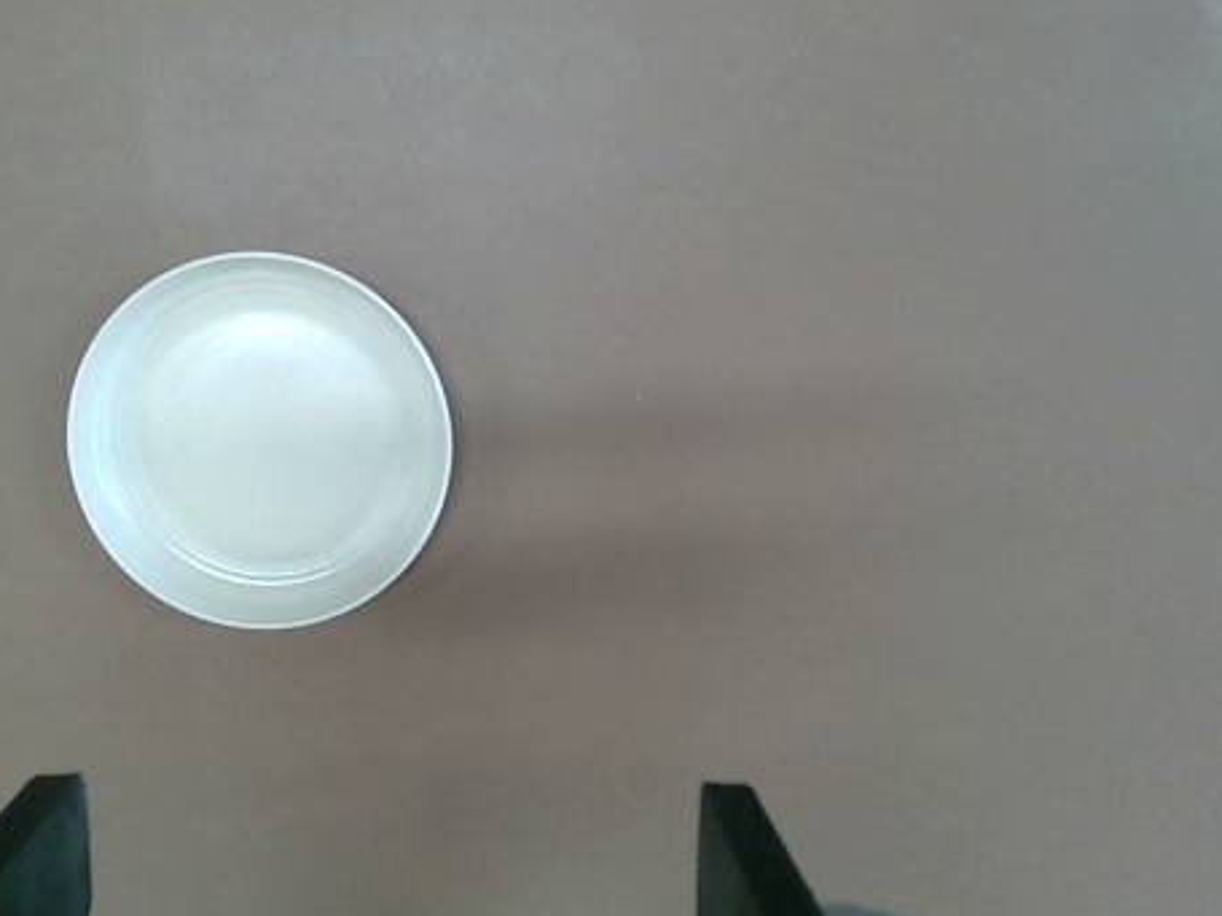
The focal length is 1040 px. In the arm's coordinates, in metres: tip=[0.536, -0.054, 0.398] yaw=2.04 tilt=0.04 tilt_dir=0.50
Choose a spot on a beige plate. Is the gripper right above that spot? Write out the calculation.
Beige plate: pixel (259, 444)
Where the gripper would land: (442, 428)
Error right in the image ≈ -0.098 m
Error up in the image ≈ -0.010 m
Image right, in the arm's axes = (cos(yaw), sin(yaw)) = (cos(2.04), sin(2.04)) = (-0.452, 0.892)
Image up, in the arm's axes = (-sin(yaw), cos(yaw)) = (-0.892, -0.452)
Move = error right × image right + error up × image up = -0.098 × (-0.452, 0.892) + (-0.010) × (-0.892, -0.452) = (0.053, -0.083) m
Target = tip + move = (0.536, -0.054) + (0.053, -0.083) = (0.589, -0.137) m
Distance to move = √(0.053² + (-0.083)²) = 0.098 m
Lined up (within 0.02 m)? 0.098 ≥ 0.02, so no
